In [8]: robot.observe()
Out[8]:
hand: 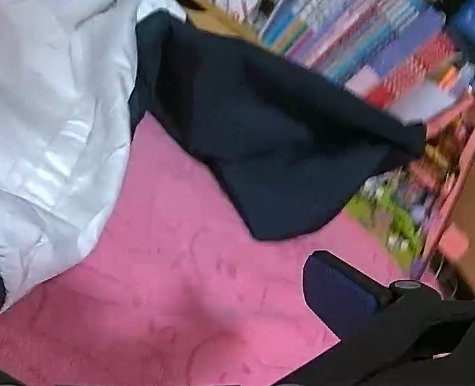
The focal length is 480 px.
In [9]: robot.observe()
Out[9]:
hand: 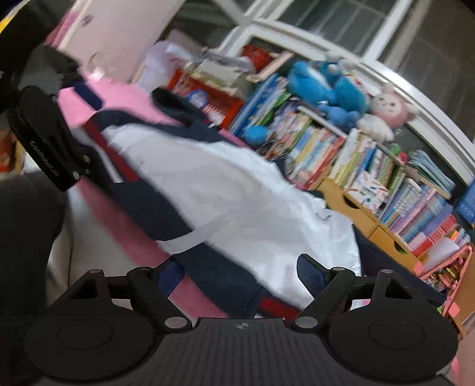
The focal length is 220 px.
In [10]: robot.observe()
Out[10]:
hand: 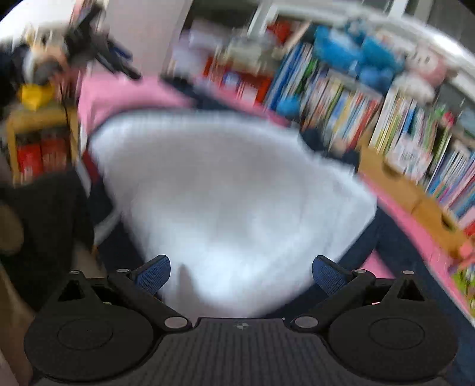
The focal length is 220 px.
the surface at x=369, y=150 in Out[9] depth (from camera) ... 66.5 cm
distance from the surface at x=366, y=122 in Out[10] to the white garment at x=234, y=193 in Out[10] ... 52.1 cm
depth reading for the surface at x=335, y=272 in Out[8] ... 11.4 cm
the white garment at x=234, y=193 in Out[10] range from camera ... 26.3 cm
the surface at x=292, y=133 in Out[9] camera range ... 72.9 cm
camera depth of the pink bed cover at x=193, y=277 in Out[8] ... 26.5 cm
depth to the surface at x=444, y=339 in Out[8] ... 8.5 cm
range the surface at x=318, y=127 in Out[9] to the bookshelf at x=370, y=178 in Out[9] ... 24.8 cm
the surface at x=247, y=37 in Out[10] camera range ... 66.0 cm
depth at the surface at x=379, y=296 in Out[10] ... 7.2 cm
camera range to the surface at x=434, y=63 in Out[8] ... 72.7 cm
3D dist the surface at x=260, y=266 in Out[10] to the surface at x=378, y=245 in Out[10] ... 20.5 cm
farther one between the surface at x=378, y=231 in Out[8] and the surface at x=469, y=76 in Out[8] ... the surface at x=469, y=76 in Out[8]
